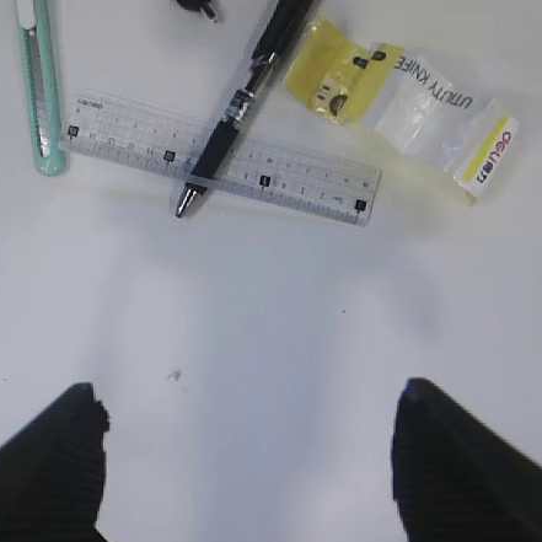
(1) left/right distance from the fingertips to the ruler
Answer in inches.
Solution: left by 2.4 inches
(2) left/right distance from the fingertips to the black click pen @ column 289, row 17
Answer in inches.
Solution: right by 1.1 inches
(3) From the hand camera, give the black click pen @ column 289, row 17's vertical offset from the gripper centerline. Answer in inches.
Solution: up by 2.5 inches
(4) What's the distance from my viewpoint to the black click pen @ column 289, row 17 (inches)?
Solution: 12.0 inches
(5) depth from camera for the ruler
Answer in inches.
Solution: 12.0 inches
